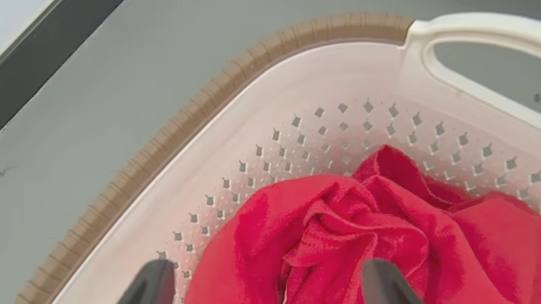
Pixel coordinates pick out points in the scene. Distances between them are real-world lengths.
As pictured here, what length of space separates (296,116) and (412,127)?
6.0cm

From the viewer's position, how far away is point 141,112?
1.366 feet

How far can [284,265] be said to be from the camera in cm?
21.4

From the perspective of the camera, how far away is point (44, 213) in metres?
0.385

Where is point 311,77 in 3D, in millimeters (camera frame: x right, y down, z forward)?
(20, -35, 236)

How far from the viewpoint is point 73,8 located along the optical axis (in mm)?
440

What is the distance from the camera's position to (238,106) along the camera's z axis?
23.8 centimetres

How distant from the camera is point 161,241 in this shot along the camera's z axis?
24.7 cm

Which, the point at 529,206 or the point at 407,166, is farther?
the point at 407,166

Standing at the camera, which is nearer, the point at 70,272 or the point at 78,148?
the point at 70,272

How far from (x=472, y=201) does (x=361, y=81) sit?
76mm

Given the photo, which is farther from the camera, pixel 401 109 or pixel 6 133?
pixel 6 133

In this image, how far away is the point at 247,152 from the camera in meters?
0.259

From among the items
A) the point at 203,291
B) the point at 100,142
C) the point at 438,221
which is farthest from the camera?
the point at 100,142

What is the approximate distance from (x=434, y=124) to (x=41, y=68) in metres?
0.363

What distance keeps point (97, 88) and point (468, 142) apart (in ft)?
1.093

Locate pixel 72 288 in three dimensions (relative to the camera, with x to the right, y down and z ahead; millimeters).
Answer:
(-92, 64, 216)

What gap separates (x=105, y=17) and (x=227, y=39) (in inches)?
4.97

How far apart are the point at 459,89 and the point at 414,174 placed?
52 millimetres

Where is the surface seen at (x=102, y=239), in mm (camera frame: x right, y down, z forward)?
(-77, 41, 217)

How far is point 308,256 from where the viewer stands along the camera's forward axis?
202 millimetres

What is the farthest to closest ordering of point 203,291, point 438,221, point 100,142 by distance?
1. point 100,142
2. point 203,291
3. point 438,221

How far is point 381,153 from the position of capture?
9.41 inches
